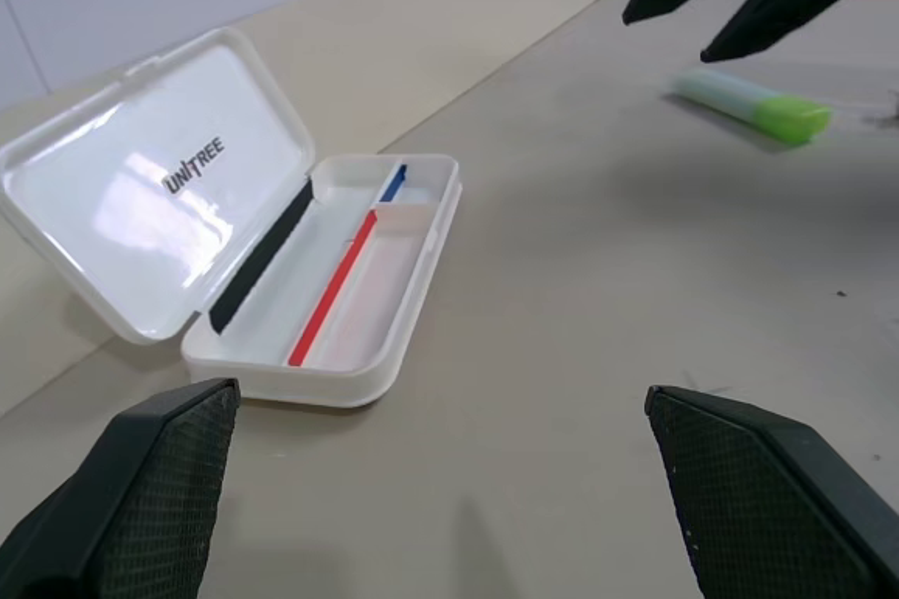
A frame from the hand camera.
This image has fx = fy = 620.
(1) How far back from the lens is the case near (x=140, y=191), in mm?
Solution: ~261mm
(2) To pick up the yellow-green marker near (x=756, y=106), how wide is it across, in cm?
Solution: ~2.6cm
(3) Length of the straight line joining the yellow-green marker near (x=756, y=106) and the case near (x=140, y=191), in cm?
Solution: ~37.8cm
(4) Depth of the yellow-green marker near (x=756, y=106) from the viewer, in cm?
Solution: ~39.2cm
